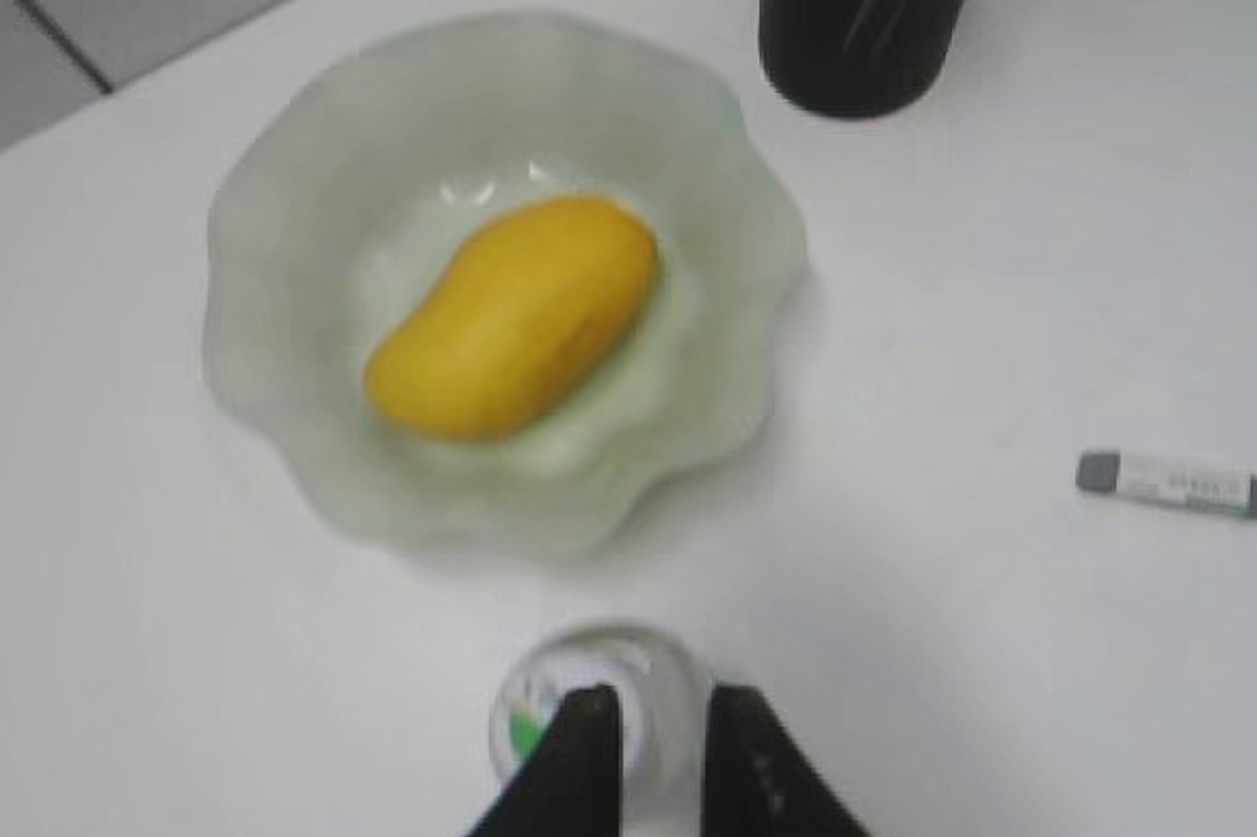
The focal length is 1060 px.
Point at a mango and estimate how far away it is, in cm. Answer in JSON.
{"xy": [537, 297], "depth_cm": 36.8}
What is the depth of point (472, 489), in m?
0.390
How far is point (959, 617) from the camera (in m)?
0.382
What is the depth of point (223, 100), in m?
0.460
